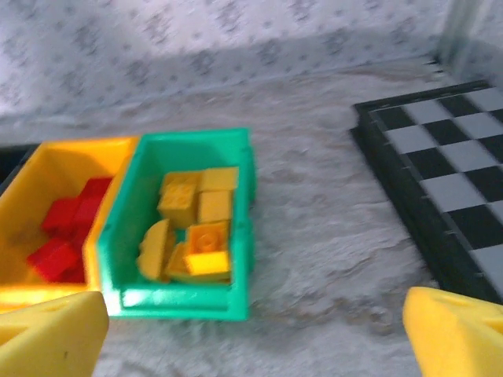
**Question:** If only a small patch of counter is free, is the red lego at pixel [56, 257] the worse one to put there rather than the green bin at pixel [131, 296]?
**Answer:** no

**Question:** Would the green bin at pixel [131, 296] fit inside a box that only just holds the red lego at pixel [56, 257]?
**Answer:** no

